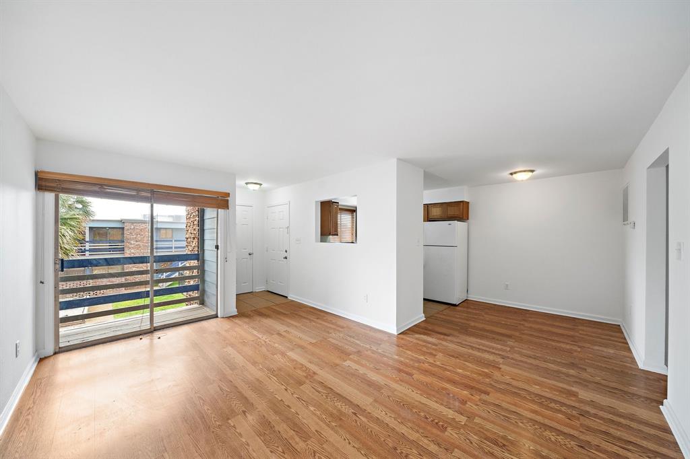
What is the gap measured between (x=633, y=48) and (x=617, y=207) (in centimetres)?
400

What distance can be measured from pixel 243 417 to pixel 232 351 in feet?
4.21

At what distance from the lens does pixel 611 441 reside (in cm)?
186

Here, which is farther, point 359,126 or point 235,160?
point 235,160

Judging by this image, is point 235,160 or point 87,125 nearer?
point 87,125

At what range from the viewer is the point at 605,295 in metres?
4.41

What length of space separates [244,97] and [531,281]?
569cm

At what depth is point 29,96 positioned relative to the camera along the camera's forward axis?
2.13m

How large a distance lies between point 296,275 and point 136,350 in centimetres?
289

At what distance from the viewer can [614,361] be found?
301cm

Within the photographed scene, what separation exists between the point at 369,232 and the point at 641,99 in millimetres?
3084

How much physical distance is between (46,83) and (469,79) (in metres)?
3.05

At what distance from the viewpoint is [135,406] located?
86.7 inches

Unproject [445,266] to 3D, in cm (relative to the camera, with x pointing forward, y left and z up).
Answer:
(554, -210, -78)

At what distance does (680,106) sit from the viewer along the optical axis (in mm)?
1896

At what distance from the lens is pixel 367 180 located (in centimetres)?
427

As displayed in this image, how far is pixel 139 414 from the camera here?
6.90 feet

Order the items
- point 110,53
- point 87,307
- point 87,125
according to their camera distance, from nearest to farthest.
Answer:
point 110,53, point 87,125, point 87,307

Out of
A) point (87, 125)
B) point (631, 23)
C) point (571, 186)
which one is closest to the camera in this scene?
point (631, 23)

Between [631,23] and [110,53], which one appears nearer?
[631,23]

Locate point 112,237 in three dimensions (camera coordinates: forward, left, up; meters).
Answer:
(3.63, 3.18, -0.12)

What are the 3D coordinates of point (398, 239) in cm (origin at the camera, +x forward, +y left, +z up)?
(388, -78, -14)

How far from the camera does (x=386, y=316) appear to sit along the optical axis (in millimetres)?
3967
